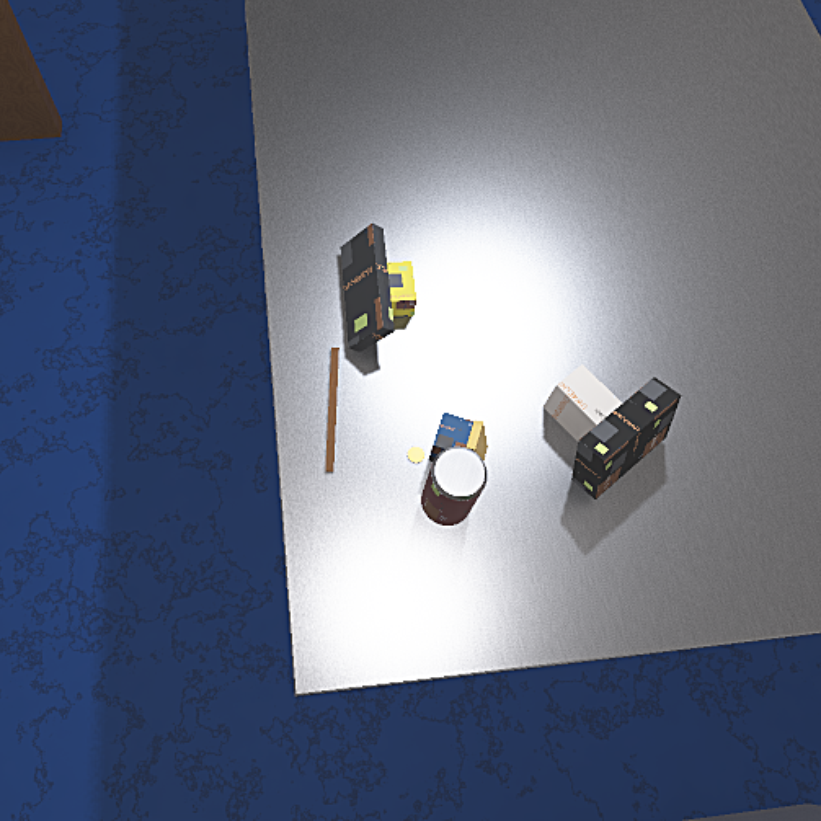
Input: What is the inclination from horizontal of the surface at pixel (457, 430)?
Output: 0 deg
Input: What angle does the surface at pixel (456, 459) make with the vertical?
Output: 89 deg
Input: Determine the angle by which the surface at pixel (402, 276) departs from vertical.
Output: 90 deg
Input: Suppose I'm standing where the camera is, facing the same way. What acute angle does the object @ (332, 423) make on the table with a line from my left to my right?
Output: 90 deg
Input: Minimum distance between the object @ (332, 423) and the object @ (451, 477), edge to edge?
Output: 4.7 inches
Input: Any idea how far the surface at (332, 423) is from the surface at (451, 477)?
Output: 8.5 inches
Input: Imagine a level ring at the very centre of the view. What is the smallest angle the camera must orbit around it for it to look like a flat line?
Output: 66 deg
